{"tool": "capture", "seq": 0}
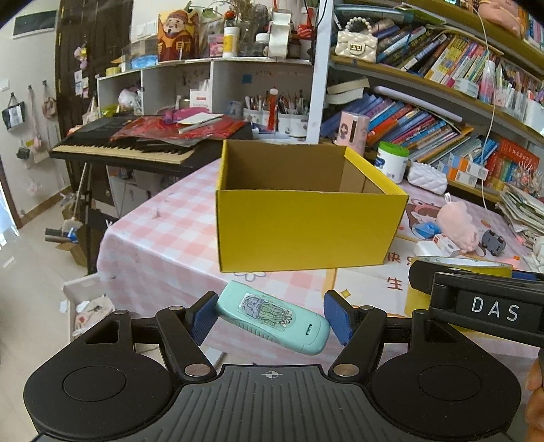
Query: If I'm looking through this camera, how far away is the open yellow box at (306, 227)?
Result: 297 millimeters
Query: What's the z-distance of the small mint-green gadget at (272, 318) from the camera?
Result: 128 millimeters
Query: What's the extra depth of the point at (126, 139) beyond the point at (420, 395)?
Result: 701 millimeters
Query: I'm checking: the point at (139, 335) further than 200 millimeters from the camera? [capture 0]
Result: no
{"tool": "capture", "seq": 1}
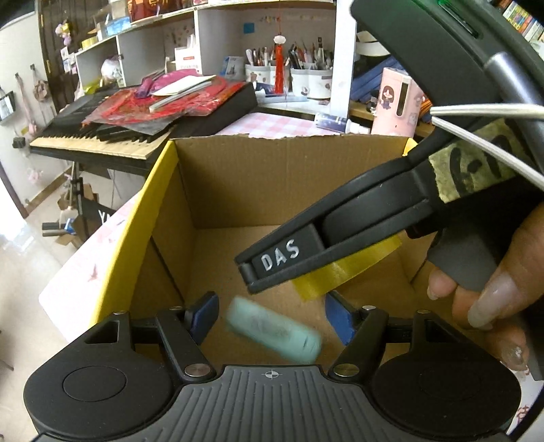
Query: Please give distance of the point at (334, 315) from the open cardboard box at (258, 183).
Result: 163 millimeters
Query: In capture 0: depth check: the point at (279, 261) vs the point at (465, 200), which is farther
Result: the point at (465, 200)
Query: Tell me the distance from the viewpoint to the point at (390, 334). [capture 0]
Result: 87 millimeters
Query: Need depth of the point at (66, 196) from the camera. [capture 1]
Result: 1037 millimeters
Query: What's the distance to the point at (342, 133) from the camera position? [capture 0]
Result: 645 millimeters
